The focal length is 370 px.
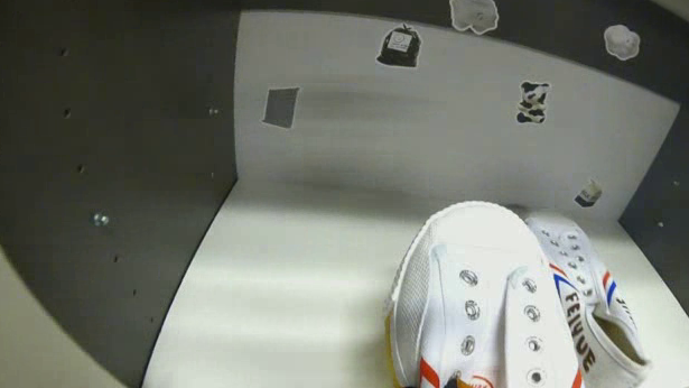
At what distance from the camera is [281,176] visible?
0.389m

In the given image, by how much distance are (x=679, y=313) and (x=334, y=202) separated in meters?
0.405

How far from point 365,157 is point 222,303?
21.3cm

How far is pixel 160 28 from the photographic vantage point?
176 millimetres

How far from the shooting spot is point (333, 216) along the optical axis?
35.1cm

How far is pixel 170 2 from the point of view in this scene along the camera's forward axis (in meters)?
0.174

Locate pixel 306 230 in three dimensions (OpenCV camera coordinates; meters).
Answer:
(-0.036, 0.038, 0.332)

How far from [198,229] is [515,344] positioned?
270 millimetres

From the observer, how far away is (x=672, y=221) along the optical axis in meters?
0.281

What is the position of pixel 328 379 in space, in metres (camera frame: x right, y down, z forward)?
(-0.016, 0.132, 0.201)

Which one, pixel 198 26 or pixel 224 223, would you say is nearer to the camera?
pixel 198 26

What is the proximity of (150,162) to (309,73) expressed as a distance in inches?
6.94

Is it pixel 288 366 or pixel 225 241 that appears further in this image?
pixel 225 241

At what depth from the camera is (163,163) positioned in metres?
0.225

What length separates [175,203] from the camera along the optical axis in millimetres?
252

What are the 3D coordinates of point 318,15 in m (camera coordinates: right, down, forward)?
(-0.032, -0.180, 0.286)

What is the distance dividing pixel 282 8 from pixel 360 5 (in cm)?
6.9

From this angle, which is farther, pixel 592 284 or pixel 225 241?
pixel 225 241

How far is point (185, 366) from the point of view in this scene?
7.87 inches

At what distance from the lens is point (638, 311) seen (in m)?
0.244
